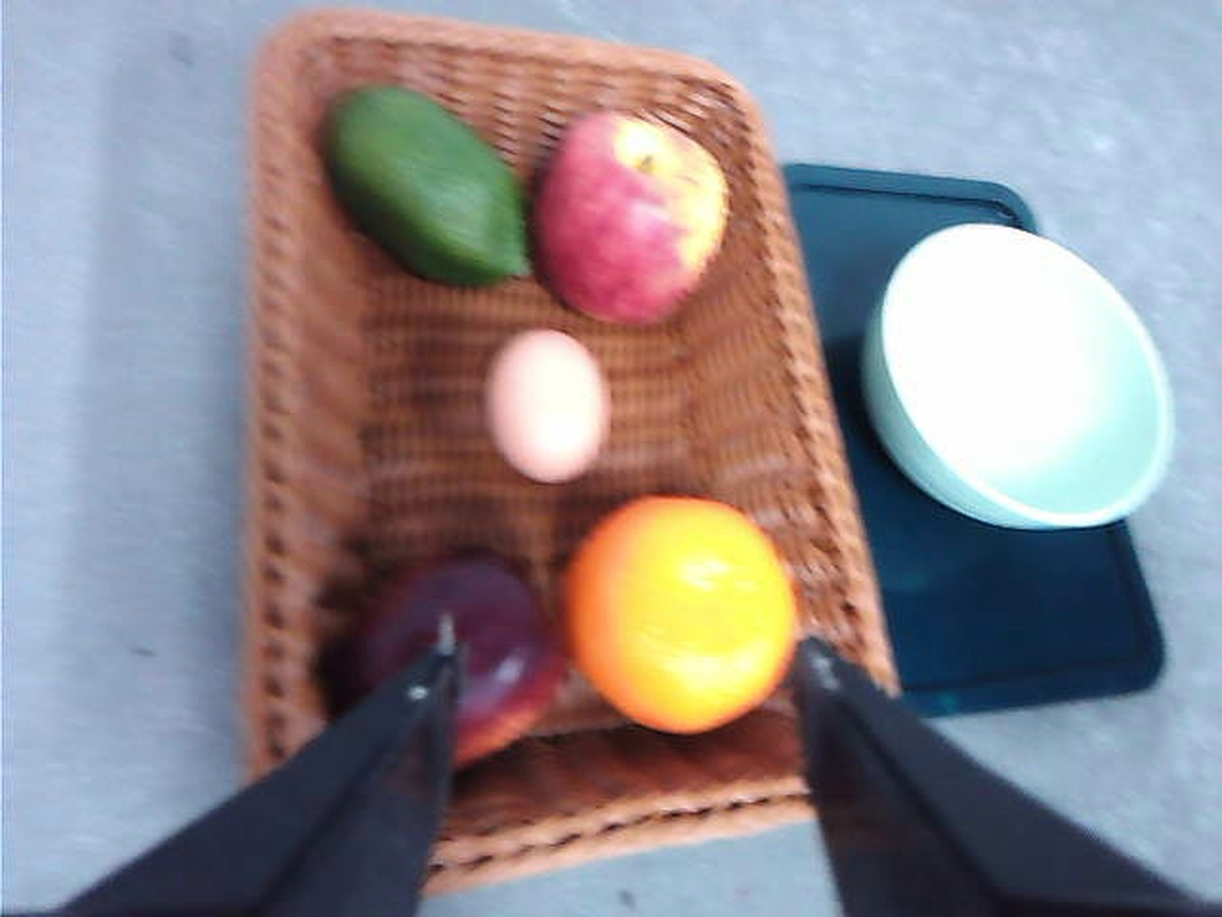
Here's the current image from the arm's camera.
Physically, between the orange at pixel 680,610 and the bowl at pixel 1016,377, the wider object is the bowl.
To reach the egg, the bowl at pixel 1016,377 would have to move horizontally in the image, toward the left.
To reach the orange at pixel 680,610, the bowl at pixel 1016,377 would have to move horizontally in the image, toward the left.
